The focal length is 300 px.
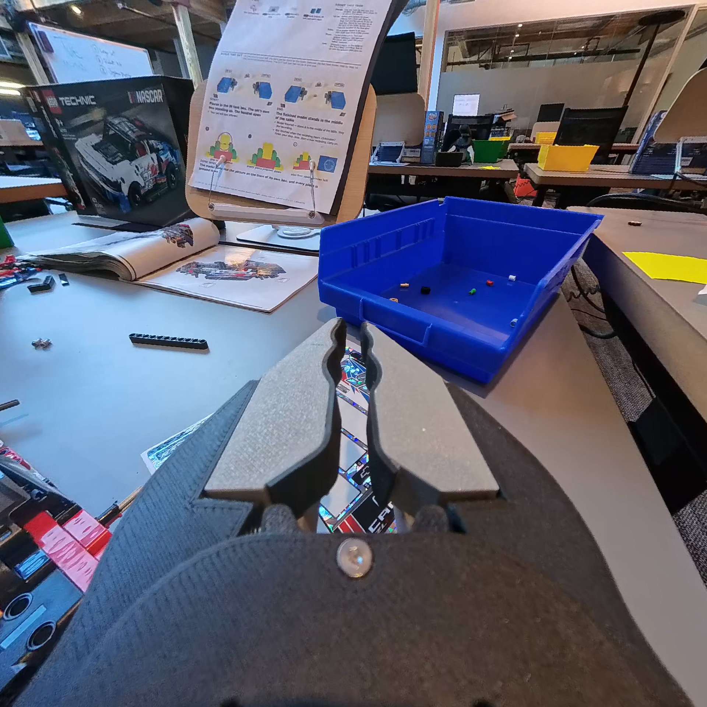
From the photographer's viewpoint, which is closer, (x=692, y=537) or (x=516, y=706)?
(x=516, y=706)

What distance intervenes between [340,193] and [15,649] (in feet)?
1.773

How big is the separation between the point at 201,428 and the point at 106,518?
0.100m

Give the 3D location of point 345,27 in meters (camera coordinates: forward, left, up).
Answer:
(0.483, 0.013, 0.530)

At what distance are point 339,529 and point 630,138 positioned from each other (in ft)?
22.329

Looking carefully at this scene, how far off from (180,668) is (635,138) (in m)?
6.809

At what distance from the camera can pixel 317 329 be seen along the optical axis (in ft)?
1.123

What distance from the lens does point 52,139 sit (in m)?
0.699

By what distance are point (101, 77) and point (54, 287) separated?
11.259ft

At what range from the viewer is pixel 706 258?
0.969 feet

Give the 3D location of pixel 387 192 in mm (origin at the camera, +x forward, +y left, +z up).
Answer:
(1688, -192, 915)

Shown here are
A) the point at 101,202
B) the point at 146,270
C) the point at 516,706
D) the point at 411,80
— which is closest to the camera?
the point at 516,706

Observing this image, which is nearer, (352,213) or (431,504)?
(431,504)

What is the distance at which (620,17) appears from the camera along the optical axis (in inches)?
160.66

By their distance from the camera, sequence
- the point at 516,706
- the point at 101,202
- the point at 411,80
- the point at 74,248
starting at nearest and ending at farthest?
the point at 516,706
the point at 74,248
the point at 101,202
the point at 411,80

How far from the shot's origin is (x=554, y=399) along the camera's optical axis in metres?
0.251

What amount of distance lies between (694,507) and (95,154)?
1.826 m

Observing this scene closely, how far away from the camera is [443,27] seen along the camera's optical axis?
16.109 ft

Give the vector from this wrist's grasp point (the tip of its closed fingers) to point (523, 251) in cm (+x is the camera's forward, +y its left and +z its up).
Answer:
(27.8, -24.8, 13.4)

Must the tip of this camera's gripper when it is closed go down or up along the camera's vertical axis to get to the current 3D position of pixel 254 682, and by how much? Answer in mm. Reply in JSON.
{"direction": "down", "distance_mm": 56}

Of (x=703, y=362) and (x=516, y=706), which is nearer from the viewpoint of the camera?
(x=516, y=706)

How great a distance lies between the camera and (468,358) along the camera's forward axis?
0.808 feet

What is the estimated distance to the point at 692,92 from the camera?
109.0 centimetres

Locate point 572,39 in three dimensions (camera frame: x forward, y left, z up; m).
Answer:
(4.356, -3.215, 4.610)

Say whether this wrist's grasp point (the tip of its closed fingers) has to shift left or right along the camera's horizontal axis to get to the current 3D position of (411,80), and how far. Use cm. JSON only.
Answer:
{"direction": "right", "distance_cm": 25.9}

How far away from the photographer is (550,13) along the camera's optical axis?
13.849 feet

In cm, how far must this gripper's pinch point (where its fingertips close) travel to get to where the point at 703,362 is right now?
21.2
